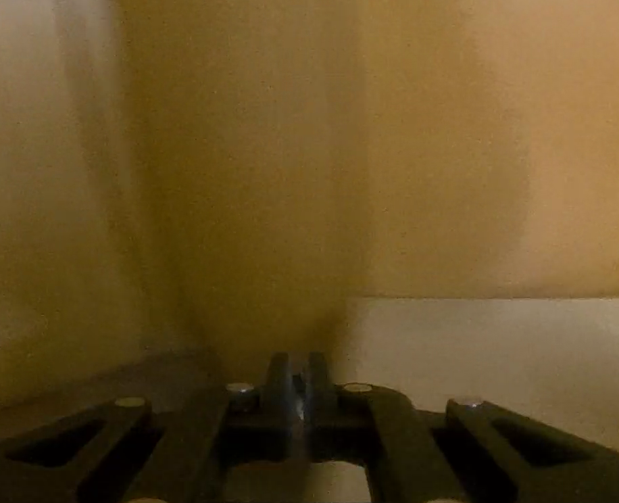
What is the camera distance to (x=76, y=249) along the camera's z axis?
647 mm

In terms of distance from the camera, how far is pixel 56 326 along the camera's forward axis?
2.246 feet

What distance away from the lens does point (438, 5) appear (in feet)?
1.200

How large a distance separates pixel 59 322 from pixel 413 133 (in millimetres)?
563

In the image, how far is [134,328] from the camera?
726 mm

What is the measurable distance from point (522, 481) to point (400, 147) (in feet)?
1.257

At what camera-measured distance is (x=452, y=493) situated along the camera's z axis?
6.2 centimetres

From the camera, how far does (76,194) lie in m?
0.616

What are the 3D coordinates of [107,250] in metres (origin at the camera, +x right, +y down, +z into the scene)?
(-0.276, -0.002, 0.665)

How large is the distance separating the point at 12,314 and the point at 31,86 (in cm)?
32.7

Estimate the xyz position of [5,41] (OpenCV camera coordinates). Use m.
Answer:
(-0.367, -0.256, 0.503)

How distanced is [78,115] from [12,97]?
9.2cm

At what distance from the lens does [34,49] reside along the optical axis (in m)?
0.522

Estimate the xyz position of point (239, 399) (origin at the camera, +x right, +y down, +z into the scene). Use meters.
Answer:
(-0.014, 0.030, 0.100)

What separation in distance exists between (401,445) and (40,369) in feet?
2.529

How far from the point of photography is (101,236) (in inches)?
25.61

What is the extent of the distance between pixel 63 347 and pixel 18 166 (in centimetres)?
28.5

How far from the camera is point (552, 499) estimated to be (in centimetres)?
5.7
